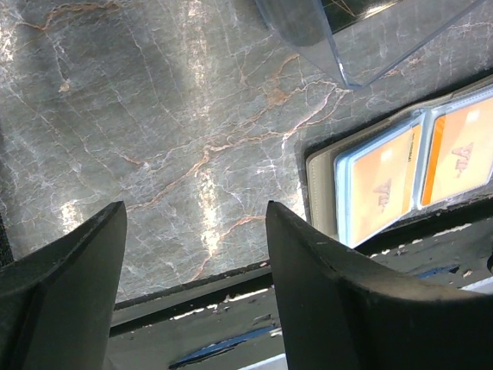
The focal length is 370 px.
the orange-gold card @ (470, 128) distance along gripper axis ... 0.091 m.
required lateral move for the orange-gold card @ (470, 128) ... Right.
